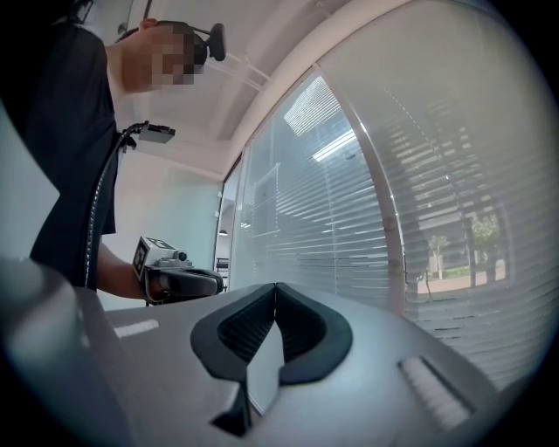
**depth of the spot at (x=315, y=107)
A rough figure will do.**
0.55 m

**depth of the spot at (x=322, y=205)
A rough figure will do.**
0.45 m

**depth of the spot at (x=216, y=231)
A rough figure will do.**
1.72 m

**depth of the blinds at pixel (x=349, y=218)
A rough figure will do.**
0.35 m

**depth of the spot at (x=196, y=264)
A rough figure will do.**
1.50 m

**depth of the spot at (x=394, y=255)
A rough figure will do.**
0.23 m

